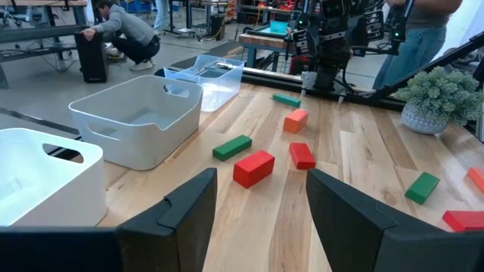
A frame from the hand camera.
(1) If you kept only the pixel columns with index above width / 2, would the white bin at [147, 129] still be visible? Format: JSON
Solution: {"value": "no"}
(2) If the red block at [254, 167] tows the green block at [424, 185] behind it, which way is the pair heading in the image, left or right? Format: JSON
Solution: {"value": "left"}
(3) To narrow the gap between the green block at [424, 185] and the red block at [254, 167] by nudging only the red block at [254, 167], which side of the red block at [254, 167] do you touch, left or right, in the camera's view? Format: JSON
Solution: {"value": "left"}
